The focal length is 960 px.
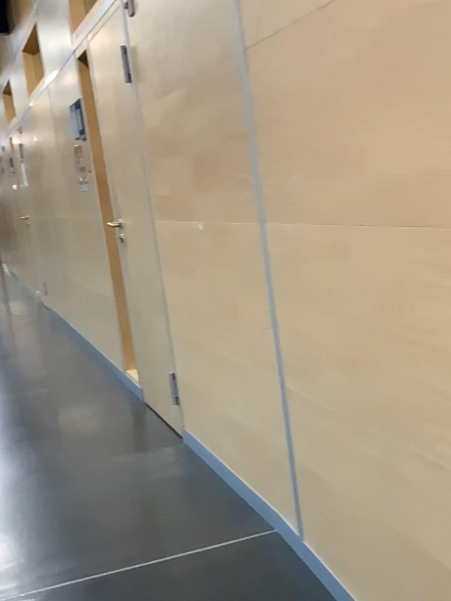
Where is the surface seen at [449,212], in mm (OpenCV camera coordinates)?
(419, -165, 1772)

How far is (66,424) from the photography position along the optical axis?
503 centimetres

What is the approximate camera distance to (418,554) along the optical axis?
7.04 feet

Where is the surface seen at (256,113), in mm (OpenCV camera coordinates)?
(89, -539, 2779)

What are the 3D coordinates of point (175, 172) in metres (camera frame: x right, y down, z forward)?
(-0.20, -0.50, 3.80)

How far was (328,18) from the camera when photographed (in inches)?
85.3

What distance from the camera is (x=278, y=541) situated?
126 inches

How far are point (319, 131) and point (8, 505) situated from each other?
7.47ft

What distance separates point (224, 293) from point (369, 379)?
119 centimetres

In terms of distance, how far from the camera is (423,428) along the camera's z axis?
2.03 meters

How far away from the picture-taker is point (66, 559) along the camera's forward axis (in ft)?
10.7

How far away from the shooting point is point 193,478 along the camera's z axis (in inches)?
158

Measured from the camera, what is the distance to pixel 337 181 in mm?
2272

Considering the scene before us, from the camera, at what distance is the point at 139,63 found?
402 cm
